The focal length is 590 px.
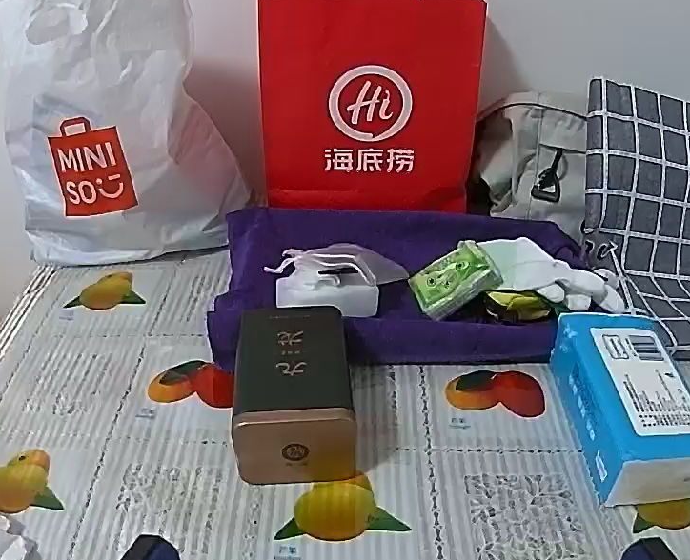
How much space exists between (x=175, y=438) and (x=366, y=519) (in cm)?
15.9

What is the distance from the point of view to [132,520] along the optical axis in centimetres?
35.3

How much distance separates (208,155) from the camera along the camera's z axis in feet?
1.937

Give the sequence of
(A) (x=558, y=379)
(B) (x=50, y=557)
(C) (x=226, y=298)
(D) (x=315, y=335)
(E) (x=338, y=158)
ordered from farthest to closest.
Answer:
1. (E) (x=338, y=158)
2. (C) (x=226, y=298)
3. (A) (x=558, y=379)
4. (D) (x=315, y=335)
5. (B) (x=50, y=557)

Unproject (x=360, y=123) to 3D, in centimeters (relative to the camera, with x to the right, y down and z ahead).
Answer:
(1.4, -16.7, 60.6)

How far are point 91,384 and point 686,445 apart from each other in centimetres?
47.2

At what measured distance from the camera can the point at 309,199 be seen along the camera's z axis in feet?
2.153

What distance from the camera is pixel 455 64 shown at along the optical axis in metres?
0.572

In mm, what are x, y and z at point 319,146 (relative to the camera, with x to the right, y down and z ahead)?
(-28, -145, 620)

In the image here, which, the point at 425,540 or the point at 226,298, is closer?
the point at 425,540

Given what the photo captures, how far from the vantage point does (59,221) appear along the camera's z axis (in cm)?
57.4

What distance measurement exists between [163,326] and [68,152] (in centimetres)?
19.9

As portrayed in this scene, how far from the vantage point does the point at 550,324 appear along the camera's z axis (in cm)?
47.6

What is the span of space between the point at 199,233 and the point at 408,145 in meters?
0.239

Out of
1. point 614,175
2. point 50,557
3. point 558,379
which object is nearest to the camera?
point 50,557

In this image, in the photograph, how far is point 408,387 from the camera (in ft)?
1.531

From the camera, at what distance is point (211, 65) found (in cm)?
67.6

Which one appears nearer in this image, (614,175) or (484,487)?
(484,487)

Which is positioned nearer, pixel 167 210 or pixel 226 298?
pixel 226 298

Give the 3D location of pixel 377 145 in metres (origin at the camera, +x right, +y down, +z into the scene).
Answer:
(0.033, -0.146, 0.619)

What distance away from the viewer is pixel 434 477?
1.283 ft

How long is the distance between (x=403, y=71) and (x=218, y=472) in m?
0.420

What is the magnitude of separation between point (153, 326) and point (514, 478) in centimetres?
34.8
